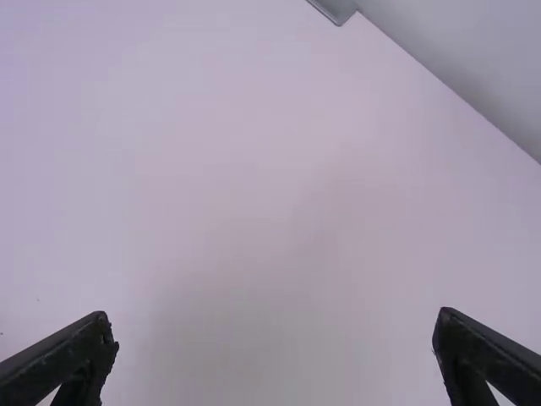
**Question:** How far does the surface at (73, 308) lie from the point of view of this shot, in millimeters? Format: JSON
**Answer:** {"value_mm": 190}

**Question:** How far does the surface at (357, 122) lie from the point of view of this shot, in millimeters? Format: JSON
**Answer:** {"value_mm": 269}

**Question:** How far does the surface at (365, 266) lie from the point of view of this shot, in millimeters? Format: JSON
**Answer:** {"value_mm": 237}

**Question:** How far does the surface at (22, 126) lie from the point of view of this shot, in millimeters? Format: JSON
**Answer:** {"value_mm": 211}

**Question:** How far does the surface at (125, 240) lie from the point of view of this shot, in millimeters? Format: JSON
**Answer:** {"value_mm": 206}

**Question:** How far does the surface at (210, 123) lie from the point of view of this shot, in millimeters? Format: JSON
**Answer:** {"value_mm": 240}

